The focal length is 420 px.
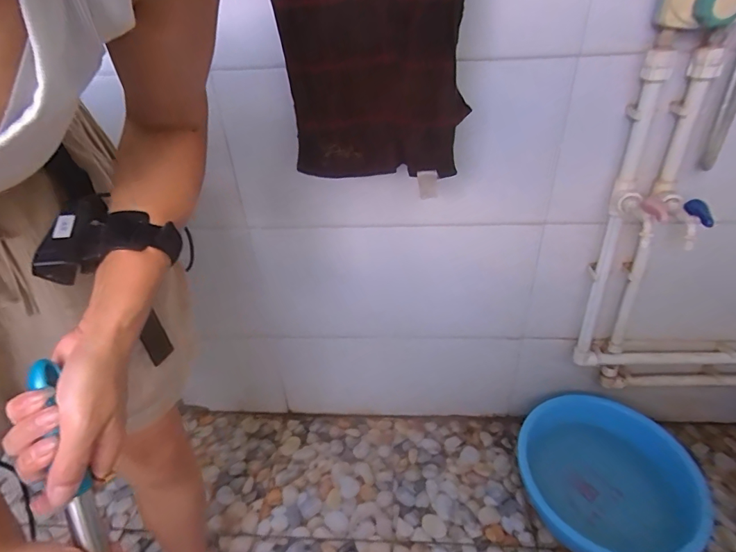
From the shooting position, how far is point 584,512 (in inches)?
37.37

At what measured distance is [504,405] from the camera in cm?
113.7

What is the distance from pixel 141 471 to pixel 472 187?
29.30 inches

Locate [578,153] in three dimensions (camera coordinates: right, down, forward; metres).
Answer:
(0.368, -0.214, 0.715)

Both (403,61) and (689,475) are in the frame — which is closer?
(403,61)

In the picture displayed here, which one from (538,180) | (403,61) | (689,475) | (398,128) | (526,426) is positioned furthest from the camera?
(526,426)

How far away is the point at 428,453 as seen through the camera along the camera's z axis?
3.584ft

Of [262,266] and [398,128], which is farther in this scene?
[262,266]

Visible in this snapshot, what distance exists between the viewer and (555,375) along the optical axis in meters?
1.036

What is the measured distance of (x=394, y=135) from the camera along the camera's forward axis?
24.24 inches

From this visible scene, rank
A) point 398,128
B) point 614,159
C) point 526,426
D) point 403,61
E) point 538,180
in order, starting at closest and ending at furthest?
point 403,61, point 398,128, point 614,159, point 538,180, point 526,426

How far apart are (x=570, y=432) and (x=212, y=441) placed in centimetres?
91.5

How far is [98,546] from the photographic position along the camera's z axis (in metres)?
0.318

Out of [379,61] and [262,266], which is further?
[262,266]

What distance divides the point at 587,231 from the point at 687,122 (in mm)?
234

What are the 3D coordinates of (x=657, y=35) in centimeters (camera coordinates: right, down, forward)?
(41.6, -34.6, 57.8)

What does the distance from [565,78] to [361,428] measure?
3.125 ft

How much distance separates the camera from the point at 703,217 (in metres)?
0.601

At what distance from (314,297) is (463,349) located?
16.57 inches

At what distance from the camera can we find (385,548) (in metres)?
0.927

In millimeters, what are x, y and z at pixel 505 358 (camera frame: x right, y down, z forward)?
(355, 209, 1076)

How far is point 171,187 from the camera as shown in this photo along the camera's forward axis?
1.210 ft

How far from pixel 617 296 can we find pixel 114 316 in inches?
34.87
